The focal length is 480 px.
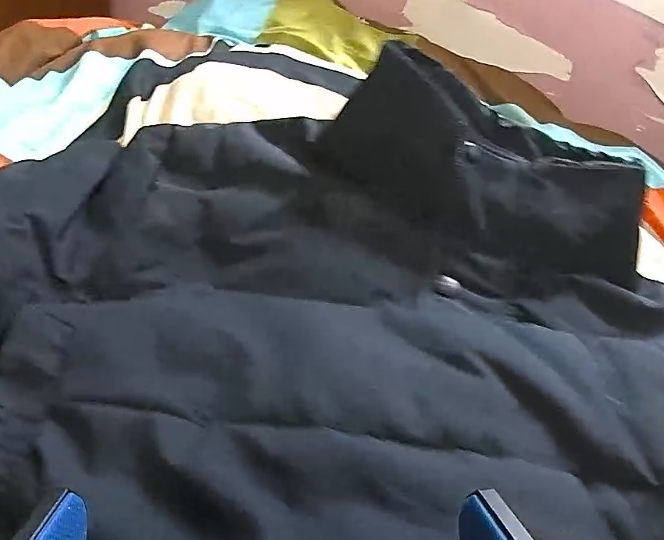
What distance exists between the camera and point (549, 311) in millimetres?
273

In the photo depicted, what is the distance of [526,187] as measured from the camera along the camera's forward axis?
11.79 inches

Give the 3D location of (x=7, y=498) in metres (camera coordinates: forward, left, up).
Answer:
(0.143, 0.130, -0.087)

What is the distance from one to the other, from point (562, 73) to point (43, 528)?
110.7 cm

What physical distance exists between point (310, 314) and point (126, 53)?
47.3cm

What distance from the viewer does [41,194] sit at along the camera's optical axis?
0.258m

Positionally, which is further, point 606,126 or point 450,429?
point 606,126

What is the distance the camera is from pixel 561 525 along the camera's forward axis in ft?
0.421

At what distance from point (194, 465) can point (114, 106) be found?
0.390 metres

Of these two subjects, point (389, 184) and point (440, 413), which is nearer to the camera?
point (440, 413)

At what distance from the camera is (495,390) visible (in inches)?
6.54

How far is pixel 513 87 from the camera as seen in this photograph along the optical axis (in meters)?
0.819

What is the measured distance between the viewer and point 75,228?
24.6cm

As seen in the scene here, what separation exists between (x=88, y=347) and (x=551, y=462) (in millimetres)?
187

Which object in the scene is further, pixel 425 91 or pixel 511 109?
pixel 511 109

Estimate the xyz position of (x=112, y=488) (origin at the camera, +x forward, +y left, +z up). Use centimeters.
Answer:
(14.0, 7.5, -7.4)

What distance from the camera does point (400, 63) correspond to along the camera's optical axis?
293 millimetres

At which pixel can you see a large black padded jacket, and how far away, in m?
(320,363), 0.167 m
